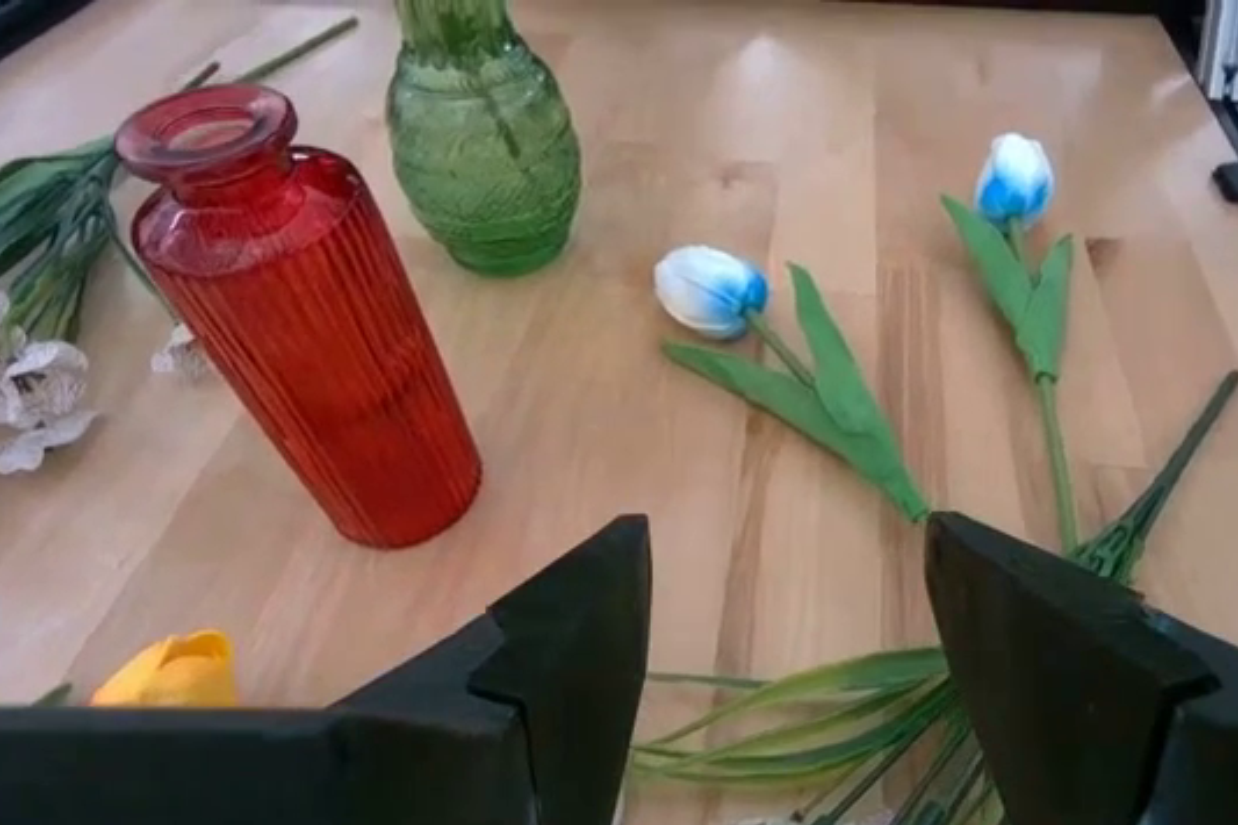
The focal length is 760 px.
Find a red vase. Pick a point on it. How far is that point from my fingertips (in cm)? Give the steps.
Where the fingertips would meet: at (783, 558), depth: about 11.0 cm
Red vase: at (314, 326), depth: about 17.7 cm
Ahead = object depth - fingertip depth = 17.7 - 11.0 = 6.7 cm
Right of the fingertips: about -10.4 cm
Down from the fingertips: about -4.3 cm
Total distance = sqrt(ahead^2 + right^2 + down^2) = sqrt(6.7^2 + (-10.4)^2 + (-4.3)^2) = 13.1 cm
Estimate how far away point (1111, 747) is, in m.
0.063
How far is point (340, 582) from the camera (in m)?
0.236
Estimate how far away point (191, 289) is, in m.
0.163
